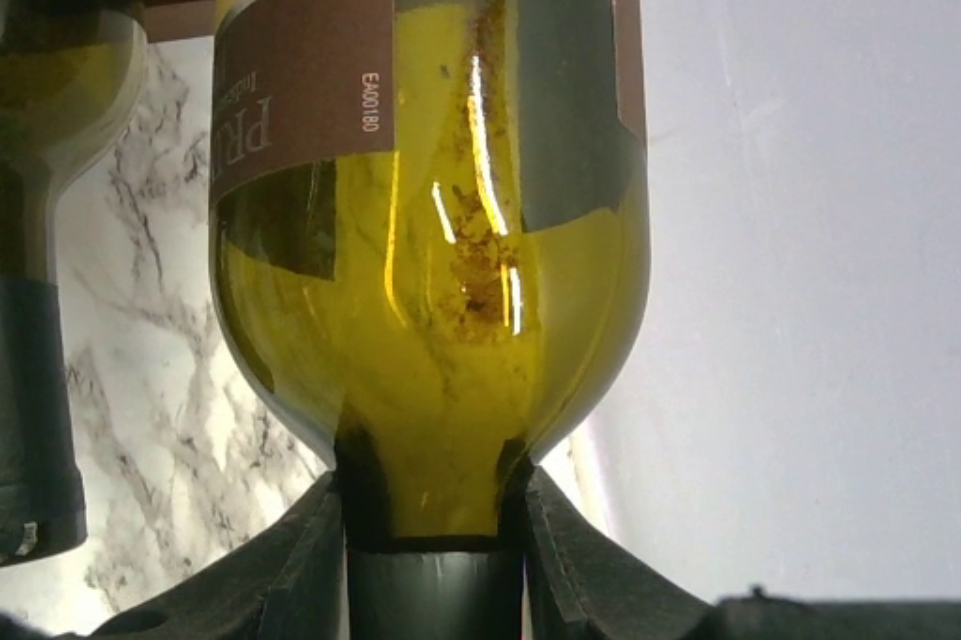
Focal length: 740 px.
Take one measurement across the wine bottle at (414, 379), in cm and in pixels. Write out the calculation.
Real span ≈ 5.5 cm
Opposite edges: (252, 379), (610, 379)
Apparent span = 610 - 252 = 358 px
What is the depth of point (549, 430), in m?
0.111
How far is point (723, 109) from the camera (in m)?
0.307
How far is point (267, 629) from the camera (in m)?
0.078
